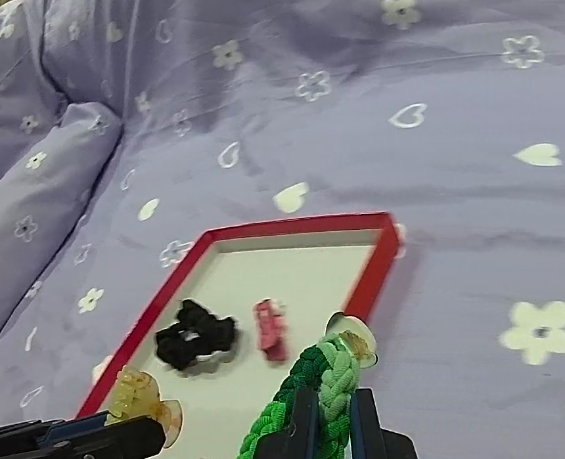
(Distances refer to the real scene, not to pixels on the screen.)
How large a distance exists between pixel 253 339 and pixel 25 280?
538 millimetres

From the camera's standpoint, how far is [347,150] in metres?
0.397

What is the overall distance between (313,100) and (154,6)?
317 mm

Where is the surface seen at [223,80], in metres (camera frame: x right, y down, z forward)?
(-0.085, -0.209, 0.535)

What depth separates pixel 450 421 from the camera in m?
0.170

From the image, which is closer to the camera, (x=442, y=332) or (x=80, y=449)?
(x=80, y=449)

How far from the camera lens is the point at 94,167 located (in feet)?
2.371

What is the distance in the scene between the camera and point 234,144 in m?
0.518

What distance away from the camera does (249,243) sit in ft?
1.258

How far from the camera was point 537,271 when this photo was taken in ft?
0.668

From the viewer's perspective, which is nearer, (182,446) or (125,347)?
(182,446)

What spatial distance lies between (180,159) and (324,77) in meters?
0.244

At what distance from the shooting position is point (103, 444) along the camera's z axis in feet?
0.465

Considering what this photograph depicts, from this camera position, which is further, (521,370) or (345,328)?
(521,370)

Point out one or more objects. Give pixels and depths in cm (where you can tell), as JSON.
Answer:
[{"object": "green braided band", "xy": [321, 380]}, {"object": "tray", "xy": [387, 245], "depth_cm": 26.9}]

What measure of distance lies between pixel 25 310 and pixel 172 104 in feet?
1.347

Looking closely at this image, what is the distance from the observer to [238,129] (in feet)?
1.700

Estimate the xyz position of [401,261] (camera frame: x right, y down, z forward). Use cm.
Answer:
(8.2, 2.1, 27.1)
